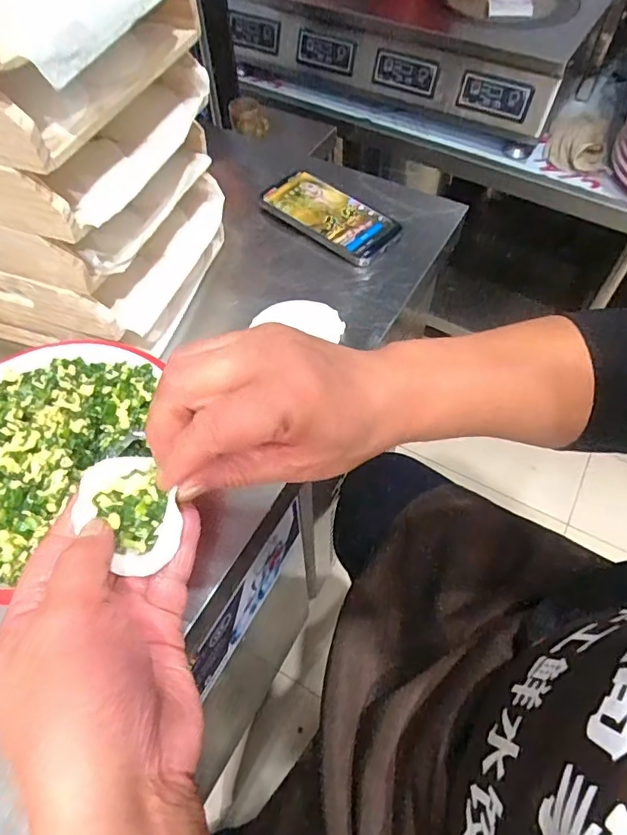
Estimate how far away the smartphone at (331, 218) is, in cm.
59.5
